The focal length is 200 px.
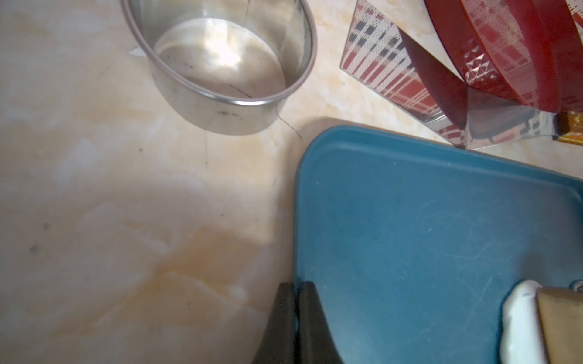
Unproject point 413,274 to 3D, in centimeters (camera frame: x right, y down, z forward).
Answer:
(7.4, 5.6, 12.8)

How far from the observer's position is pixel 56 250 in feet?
0.241

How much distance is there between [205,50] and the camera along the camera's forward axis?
107 mm

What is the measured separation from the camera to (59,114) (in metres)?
0.080

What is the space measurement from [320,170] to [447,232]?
0.106 metres

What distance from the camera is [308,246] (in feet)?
0.350

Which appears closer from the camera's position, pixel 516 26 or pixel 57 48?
pixel 57 48

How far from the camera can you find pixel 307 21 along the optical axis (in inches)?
3.73

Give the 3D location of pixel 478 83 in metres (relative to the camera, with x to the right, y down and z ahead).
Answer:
(0.173, -0.085, 0.192)

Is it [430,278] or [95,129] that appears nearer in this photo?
[95,129]

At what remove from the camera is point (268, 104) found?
81mm

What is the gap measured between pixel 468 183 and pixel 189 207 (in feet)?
0.669

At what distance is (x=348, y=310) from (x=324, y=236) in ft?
0.124

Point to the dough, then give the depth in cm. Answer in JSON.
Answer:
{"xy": [517, 318], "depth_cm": 14.6}

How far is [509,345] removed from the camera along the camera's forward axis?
0.459ft

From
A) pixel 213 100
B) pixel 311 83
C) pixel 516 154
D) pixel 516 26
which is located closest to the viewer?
pixel 213 100

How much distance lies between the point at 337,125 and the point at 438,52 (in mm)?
148

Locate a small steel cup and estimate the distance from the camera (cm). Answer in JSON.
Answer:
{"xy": [221, 63], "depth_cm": 10.9}

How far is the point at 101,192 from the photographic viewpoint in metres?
0.081
